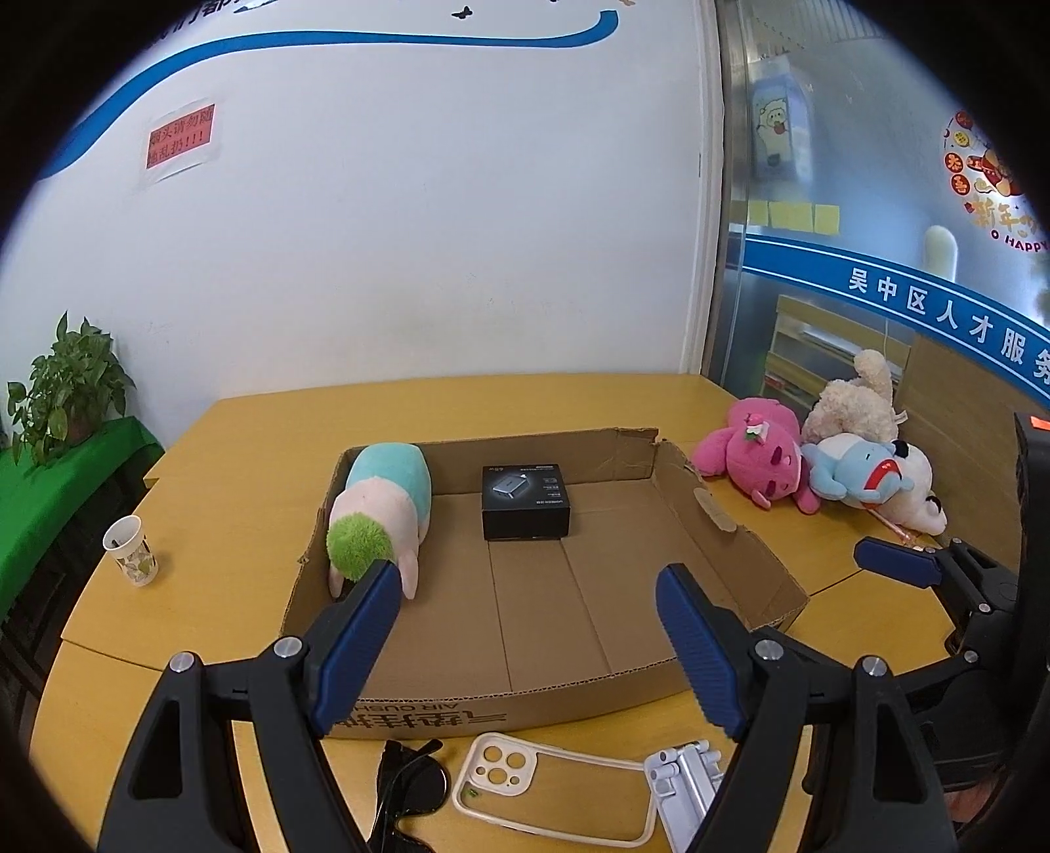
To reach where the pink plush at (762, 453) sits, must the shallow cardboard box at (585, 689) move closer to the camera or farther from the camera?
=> farther
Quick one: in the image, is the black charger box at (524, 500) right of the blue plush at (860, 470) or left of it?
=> left
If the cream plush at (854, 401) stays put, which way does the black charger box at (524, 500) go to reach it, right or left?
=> right
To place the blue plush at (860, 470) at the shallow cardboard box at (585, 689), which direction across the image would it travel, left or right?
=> left
